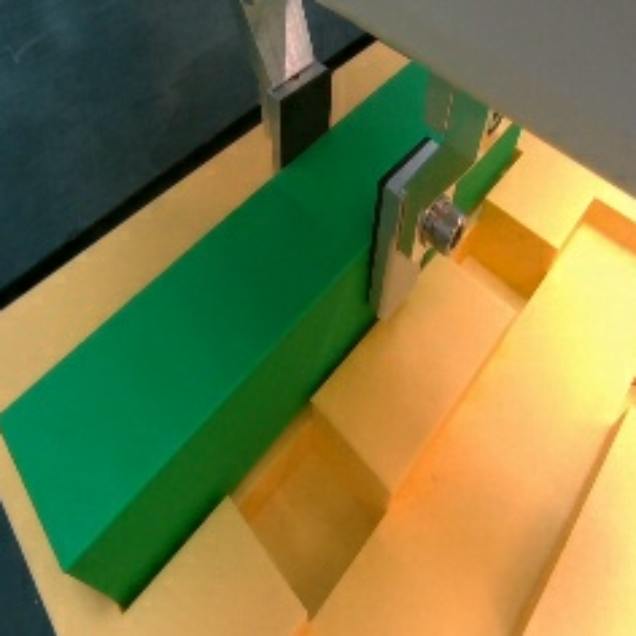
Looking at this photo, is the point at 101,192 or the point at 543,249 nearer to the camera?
the point at 543,249

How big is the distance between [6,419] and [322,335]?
0.078 metres

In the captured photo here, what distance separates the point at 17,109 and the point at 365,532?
235 millimetres

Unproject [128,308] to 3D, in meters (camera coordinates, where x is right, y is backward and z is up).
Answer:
(-0.048, -0.107, 0.002)

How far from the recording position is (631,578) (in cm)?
10.8

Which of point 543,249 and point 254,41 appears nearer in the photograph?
point 254,41

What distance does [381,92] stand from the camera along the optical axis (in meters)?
0.159

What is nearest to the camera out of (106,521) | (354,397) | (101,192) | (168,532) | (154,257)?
(106,521)

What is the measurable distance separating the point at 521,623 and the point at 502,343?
0.071 meters

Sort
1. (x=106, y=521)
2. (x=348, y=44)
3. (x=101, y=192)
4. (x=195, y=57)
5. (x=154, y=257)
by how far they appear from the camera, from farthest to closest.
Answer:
(x=348, y=44), (x=195, y=57), (x=101, y=192), (x=154, y=257), (x=106, y=521)

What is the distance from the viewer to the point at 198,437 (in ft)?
0.313

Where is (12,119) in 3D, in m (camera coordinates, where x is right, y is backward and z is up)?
(-0.160, -0.219, 0.078)

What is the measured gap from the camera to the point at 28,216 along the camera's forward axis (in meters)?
0.223

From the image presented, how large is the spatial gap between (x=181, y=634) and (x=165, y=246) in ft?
0.343

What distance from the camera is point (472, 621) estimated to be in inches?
4.41

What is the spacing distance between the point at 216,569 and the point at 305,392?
1.81 inches

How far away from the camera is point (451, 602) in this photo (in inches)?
4.50

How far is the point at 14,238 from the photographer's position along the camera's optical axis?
220 millimetres

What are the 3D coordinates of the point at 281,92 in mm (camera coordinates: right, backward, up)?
(-11, -130, 52)

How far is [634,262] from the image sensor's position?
0.174 m

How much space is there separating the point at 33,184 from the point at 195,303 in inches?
6.87

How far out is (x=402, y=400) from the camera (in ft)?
0.436

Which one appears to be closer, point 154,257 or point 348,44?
point 154,257
